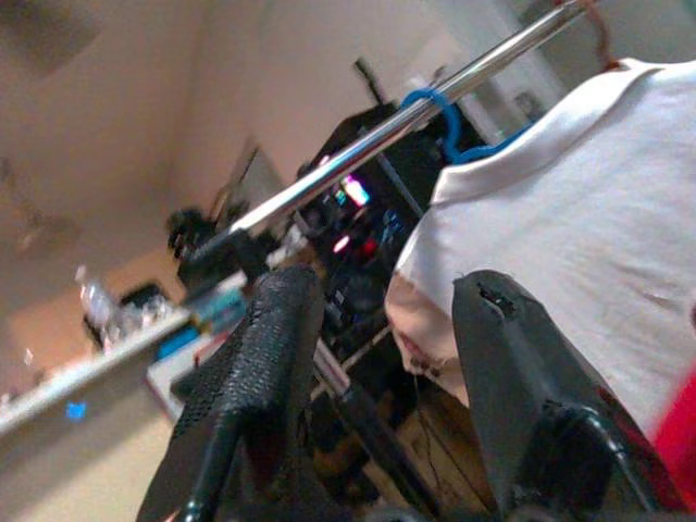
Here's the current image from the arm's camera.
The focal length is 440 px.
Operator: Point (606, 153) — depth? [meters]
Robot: Roughly 0.328 metres
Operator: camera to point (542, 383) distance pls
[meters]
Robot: Roughly 0.064 metres
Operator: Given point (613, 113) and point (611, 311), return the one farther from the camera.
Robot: Point (611, 311)
